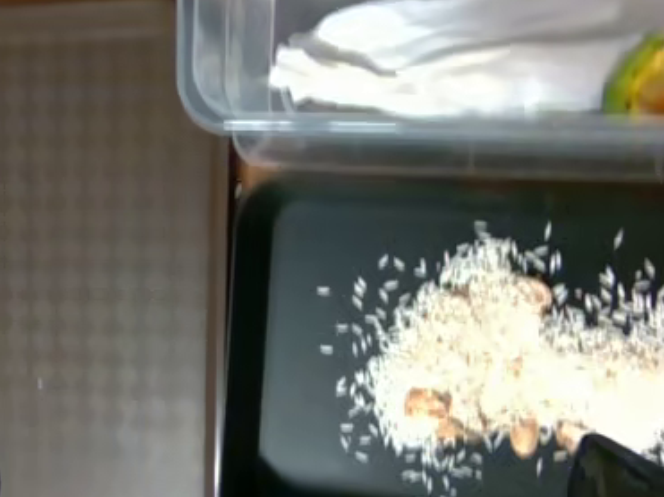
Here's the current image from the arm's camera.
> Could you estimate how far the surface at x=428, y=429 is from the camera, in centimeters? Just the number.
30.0
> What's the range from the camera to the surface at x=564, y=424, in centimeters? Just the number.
29.1
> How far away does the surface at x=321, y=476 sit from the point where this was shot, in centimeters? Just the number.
30.9
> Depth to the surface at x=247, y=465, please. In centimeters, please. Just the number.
30.7
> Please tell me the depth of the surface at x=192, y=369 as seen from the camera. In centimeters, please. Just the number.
31.4
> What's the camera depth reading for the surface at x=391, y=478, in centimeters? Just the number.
30.4
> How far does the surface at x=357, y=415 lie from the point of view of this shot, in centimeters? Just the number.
30.4
